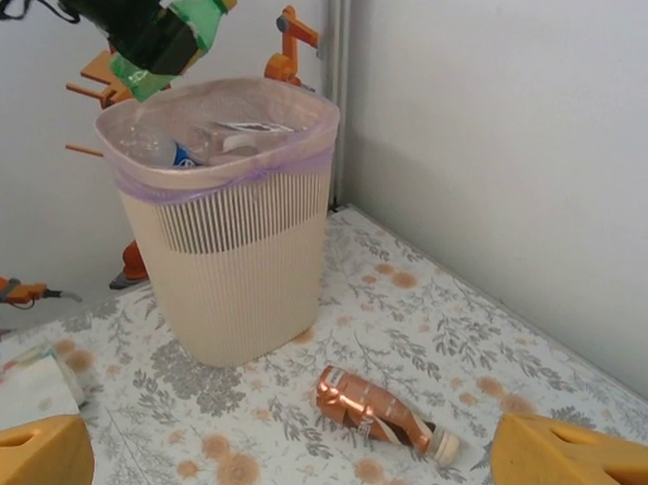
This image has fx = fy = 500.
Q1. Of the bin at [230, 234] and the copper-label bottle at [347, 398], which is smaller once you account for perspective?
A1. The copper-label bottle.

Q2. The bin at [230, 234] is fixed in place; which horizontal direction should the copper-label bottle at [347, 398] be shifted to reach it?
A2. Left.

Q3. If you start at the copper-label bottle at [347, 398] and move toward the bin at [230, 234] in the picture, do you go down or up?
A3. Up.

Q4. quick one: in the image, would the copper-label bottle at [347, 398] go down or up to get to the green bottle at [202, 13]?
A4. Up.

Q5. In the photo, is the copper-label bottle at [347, 398] further right or further left than the green bottle at [202, 13]?
A5. Right.

